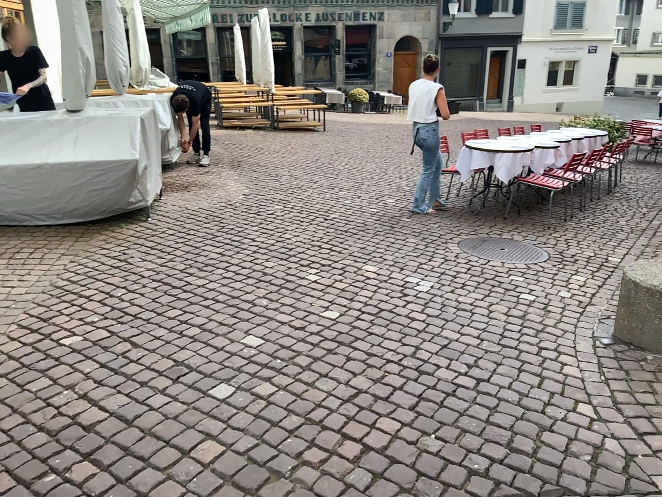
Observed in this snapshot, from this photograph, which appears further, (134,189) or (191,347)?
(134,189)

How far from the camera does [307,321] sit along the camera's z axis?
3225 mm

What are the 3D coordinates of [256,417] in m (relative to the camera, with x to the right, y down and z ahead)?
(-0.29, 0.70, 2.30)

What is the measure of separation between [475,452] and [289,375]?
915 millimetres

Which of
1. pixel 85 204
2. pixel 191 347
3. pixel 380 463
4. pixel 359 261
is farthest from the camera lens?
pixel 85 204

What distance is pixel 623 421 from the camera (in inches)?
93.7

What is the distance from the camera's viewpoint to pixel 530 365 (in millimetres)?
2844

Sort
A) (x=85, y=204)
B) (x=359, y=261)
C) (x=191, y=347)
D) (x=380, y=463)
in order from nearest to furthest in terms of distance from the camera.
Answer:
(x=380, y=463) → (x=191, y=347) → (x=359, y=261) → (x=85, y=204)

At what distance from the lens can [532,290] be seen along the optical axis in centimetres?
395

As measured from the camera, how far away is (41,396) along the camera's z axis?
2377 millimetres

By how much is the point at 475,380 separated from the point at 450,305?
3.16 ft

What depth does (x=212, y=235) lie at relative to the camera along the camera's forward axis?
4.77 meters

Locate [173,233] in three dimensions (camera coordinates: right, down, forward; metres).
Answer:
(-1.32, -0.14, 4.79)

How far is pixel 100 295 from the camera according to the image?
11.4 feet

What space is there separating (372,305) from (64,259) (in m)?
2.33

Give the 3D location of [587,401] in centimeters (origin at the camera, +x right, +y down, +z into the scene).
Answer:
(120, 70, 253)

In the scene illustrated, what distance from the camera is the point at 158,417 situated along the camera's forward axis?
7.43 feet

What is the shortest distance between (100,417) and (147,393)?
0.73ft

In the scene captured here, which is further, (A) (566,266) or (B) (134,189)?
(B) (134,189)

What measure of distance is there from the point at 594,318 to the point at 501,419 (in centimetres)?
151

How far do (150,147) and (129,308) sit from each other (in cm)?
212

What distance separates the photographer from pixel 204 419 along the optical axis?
2.26m

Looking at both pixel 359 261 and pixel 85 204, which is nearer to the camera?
pixel 359 261
